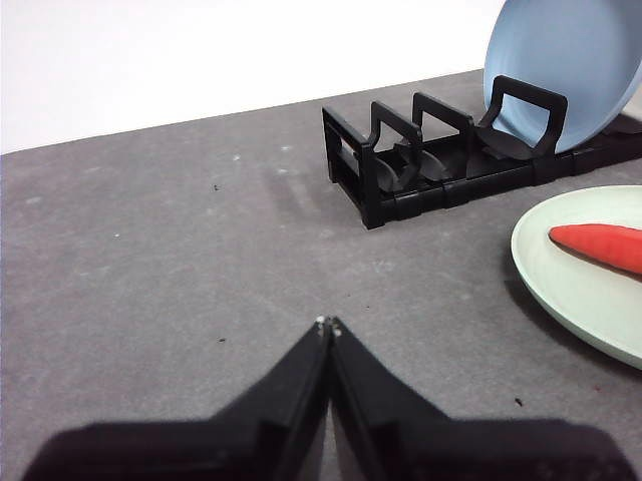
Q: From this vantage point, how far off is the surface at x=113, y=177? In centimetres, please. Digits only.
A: 55.3
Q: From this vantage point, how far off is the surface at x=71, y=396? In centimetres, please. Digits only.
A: 27.1
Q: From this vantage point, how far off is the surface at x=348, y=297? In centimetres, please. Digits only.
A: 32.2
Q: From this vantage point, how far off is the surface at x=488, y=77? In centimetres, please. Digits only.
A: 51.7
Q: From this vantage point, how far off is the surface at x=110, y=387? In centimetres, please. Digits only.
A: 27.4
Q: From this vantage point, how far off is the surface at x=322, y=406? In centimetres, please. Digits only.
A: 11.1
